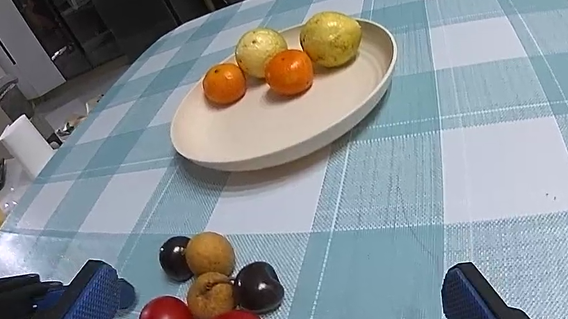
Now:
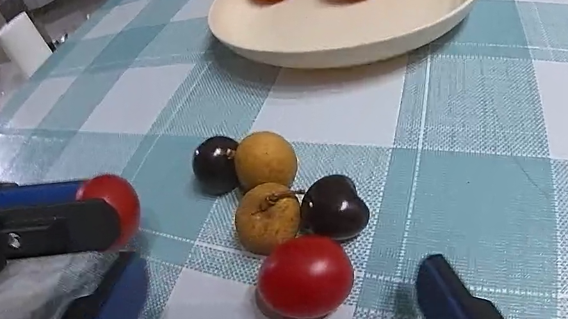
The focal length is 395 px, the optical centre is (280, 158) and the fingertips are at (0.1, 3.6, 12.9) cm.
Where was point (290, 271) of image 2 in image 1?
out of view
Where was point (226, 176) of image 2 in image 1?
[184, 268]
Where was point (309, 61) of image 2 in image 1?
[249, 164]
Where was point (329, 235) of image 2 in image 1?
[253, 309]
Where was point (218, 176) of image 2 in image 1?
[178, 268]
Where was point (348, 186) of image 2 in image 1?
[265, 271]
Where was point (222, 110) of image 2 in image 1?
[186, 210]
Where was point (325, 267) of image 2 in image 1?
out of view
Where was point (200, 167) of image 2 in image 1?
[165, 261]
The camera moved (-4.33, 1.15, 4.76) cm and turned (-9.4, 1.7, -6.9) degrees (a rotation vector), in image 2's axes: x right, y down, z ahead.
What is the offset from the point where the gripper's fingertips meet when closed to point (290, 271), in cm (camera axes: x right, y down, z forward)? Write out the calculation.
Same point in image 1: out of view, so can't triangulate
Depth ≈ 11.9 cm
Right of the camera = (x - centre x) · depth / focal length = (290 - 280) · 11.9 / 395 = 0.3 cm
Down from the camera = (y - centre y) · depth / focal length = (271 - 158) · 11.9 / 395 = 3.4 cm
Offset = (right, down, depth) - fingertips = (0.3, 3.4, 11.9) - (0.1, 3.6, 12.9) = (0.2, -0.2, -1.0) cm
Would closing now pinch that exact spot? yes
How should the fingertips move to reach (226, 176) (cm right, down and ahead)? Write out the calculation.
Same point in image 1: (184, 268)
Lens distortion: too large to triangulate
Depth ≈ 17.4 cm
Right of the camera = (x - centre x) · depth / focal length = (226 - 280) · 17.4 / 395 = -2.4 cm
Down from the camera = (y - centre y) · depth / focal length = (176 - 158) · 17.4 / 395 = 0.8 cm
Offset = (right, down, depth) - fingertips = (-2.4, 0.8, 17.4) - (0.1, 3.6, 12.9) = (-2.5, -2.8, 4.5) cm
Would closing now pinch that exact spot? no
